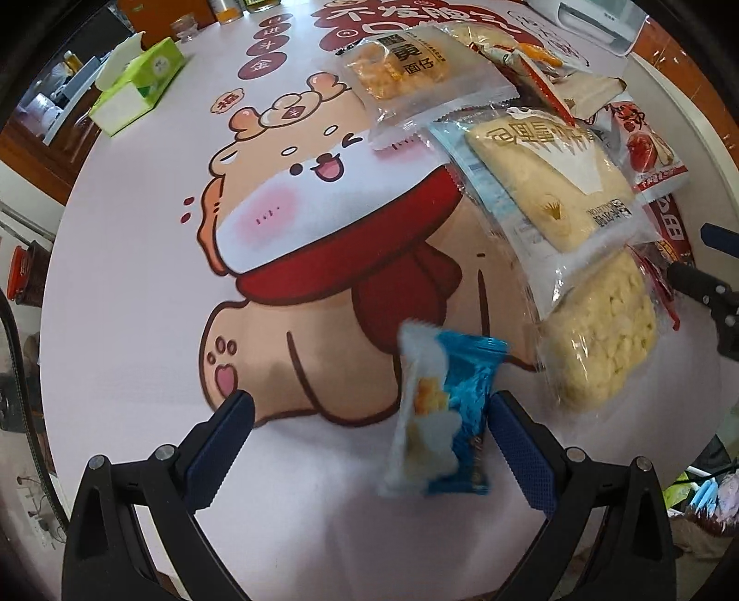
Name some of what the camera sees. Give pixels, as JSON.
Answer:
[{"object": "clear bun wrapper", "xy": [407, 60]}]

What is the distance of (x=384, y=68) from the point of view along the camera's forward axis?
0.415 feet

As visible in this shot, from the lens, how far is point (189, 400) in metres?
0.134

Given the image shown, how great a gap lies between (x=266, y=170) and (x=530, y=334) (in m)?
0.186

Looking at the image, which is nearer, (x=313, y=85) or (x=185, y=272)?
(x=185, y=272)

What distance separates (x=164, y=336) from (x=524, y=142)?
23.9cm

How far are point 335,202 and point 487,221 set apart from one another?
0.285 ft

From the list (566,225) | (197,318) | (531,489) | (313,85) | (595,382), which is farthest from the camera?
(313,85)

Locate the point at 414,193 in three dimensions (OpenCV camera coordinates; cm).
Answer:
(2.7, -6.8, 15.0)

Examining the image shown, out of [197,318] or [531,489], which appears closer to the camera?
[531,489]

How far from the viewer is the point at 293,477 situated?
123 millimetres

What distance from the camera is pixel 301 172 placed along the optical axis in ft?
0.518

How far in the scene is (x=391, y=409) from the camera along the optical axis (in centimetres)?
12.8

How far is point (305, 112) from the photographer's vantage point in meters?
0.171

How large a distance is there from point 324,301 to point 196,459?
9.5cm

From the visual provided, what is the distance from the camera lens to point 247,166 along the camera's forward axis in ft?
0.535

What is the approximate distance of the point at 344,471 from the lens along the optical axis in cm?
12.3

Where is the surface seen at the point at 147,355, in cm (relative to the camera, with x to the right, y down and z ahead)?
(-14.1, 2.7, 14.0)
